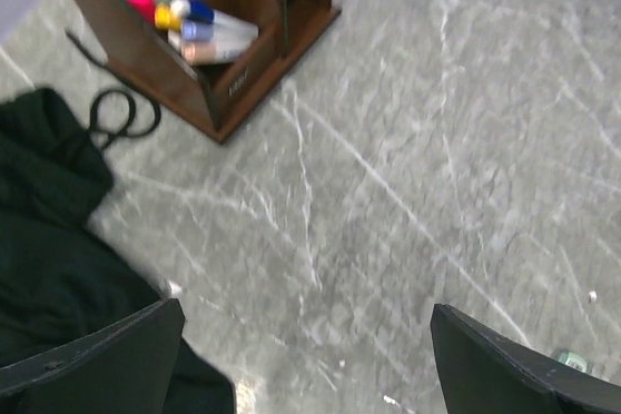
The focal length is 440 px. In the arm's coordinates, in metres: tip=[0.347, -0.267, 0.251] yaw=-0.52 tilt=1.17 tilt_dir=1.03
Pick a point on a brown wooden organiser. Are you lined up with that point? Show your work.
Brown wooden organiser: pixel (217, 96)
Where the gripper would land if it went straight down: (304, 358)
Gap right in the picture ~ -0.079 m
Gap up in the picture ~ 0.211 m
Picture right, in the arm's axes = (cos(yaw), sin(yaw)) = (cos(-0.52), sin(-0.52)) = (0.868, -0.497)
Picture up, in the arm's axes = (-sin(yaw), cos(yaw)) = (0.497, 0.868)
Move = gap right * picture right + gap up * picture up = -0.079 * (0.868, -0.497) + 0.211 * (0.497, 0.868) = (0.036, 0.222) m
Goal = tip + move = (0.347, -0.267) + (0.036, 0.222) = (0.383, -0.045) m
Distance to move = sqrt(0.036**2 + 0.222**2) = 0.225 m
Lined up (within 0.02 m)? 0.225 >= 0.02, so no
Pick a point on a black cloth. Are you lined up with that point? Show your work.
Black cloth: pixel (49, 284)
Where the gripper would land if it went straight down: (304, 358)
Gap right in the picture ~ -0.203 m
Gap up in the picture ~ 0.050 m
Picture right, in the arm's axes = (cos(yaw), sin(yaw)) = (cos(-0.52), sin(-0.52)) = (0.868, -0.497)
Picture up, in the arm's axes = (-sin(yaw), cos(yaw)) = (0.497, 0.868)
Move = gap right * picture right + gap up * picture up = -0.203 * (0.868, -0.497) + 0.050 * (0.497, 0.868) = (-0.151, 0.144) m
Goal = tip + move = (0.347, -0.267) + (-0.151, 0.144) = (0.196, -0.123) m
Distance to move = sqrt((-0.151)**2 + 0.144**2) = 0.209 m
Lined up (within 0.02 m)? 0.209 >= 0.02, so no
